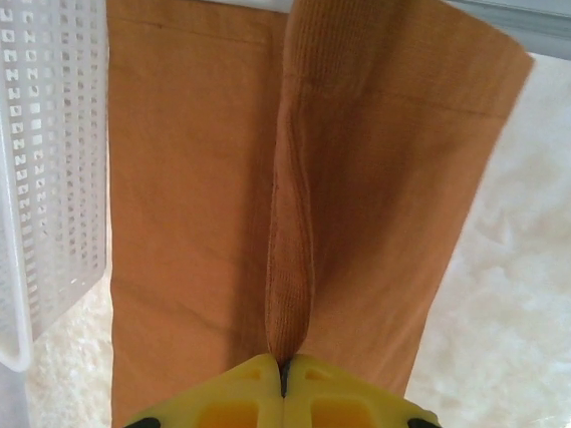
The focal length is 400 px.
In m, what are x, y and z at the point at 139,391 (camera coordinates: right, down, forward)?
(-0.162, 0.198, 0.430)

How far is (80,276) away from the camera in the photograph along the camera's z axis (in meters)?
0.35

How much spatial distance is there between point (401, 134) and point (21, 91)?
236 mm

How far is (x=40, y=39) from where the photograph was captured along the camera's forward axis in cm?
25.2

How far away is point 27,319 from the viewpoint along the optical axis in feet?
0.96

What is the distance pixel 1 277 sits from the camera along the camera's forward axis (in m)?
0.39

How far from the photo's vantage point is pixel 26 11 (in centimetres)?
23.8

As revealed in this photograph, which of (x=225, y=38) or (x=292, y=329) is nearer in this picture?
(x=292, y=329)

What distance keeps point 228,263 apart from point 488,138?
0.20 meters

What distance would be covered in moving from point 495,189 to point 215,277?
212mm

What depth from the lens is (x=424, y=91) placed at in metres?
0.15

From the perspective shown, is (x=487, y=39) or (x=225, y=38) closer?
(x=487, y=39)

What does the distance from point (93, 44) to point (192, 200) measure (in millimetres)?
137

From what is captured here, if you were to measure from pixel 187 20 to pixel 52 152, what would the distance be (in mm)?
138

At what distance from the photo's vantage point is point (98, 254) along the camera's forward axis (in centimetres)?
37.2

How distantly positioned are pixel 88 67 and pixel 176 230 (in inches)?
5.49

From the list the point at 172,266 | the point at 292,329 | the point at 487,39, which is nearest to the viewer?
the point at 292,329

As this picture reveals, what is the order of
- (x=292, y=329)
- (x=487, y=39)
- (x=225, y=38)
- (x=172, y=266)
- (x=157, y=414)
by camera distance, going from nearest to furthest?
(x=157, y=414), (x=292, y=329), (x=487, y=39), (x=225, y=38), (x=172, y=266)

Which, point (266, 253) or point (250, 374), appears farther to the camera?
point (266, 253)

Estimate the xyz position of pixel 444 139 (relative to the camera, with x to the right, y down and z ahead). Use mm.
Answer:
(67, -31, 168)

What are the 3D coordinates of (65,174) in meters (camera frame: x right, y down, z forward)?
(-0.173, -0.031, 0.308)

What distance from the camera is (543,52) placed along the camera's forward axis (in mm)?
176

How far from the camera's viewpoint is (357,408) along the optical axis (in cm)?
7.0
